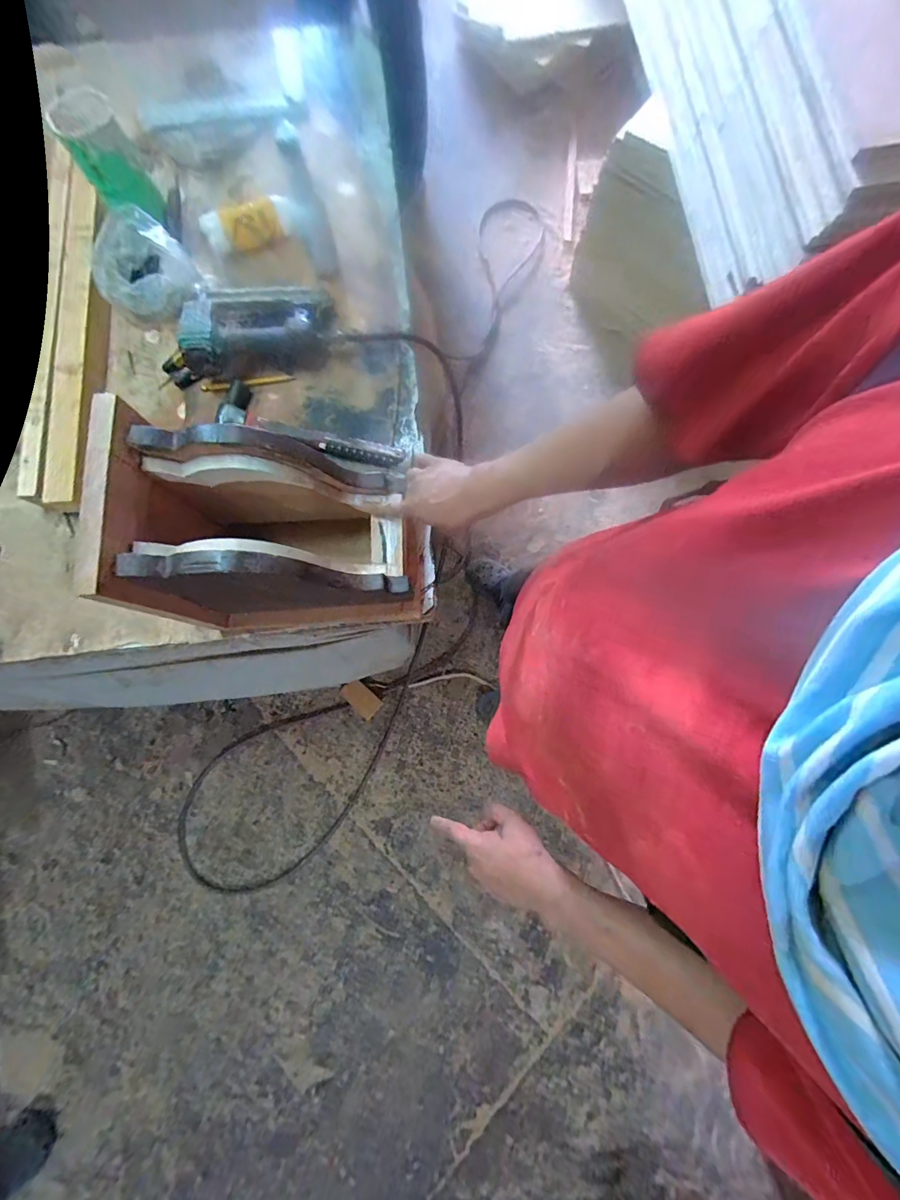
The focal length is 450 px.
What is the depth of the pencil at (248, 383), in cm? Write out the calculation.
Opposite edges: (200, 387), (294, 378)
Real size across the view: about 15.7 cm
Size in pixels = sqrt((294 - 200)^2 + (387 - 378)^2) = 94 px
Depth = focal length * real size / size in pixels = 450 * 15.7 / 94 = 75.2 cm
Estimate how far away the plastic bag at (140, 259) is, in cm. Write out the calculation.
Opposite edges: (105, 214), (197, 295)
Real size across the view: about 20.1 cm
Size in pixels = sqrt((197 - 105)^2 + (295 - 214)^2) = 123 px
Depth = focal length * real size / size in pixels = 450 * 20.1 / 123 = 73.5 cm
